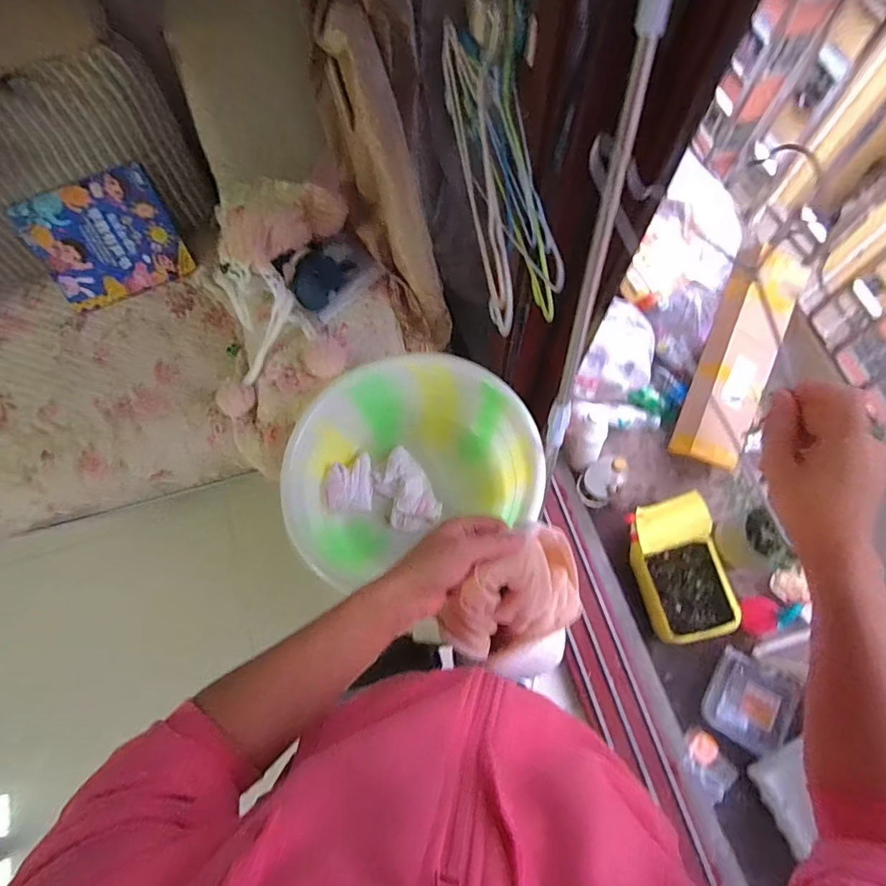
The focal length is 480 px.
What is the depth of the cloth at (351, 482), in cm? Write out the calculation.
Endpoints: (361, 453), (361, 512)
Real size ≈ 12.0 cm
Size in pixels = 512 - 453 = 59 px
Depth = focal length · real size / size in pixels = 480 · 12.0 / 59 = 97.6 cm
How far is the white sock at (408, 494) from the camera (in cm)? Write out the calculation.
Endpoints: (391, 450), (430, 529)
Real size ≈ 18.1 cm
Size in pixels = √((430 - 391)² + (529 - 450)²) = 88 px
Depth = focal length · real size / size in pixels = 480 · 18.1 / 88 = 98.7 cm
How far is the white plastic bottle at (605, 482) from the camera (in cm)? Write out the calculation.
Endpoints: (622, 457), (582, 502)
Real size ≈ 16.4 cm
Size in pixels = √((622 - 582)² + (502 - 457)²) = 60 px
Depth = focal length · real size / size in pixels = 480 · 16.4 / 60 = 131.2 cm
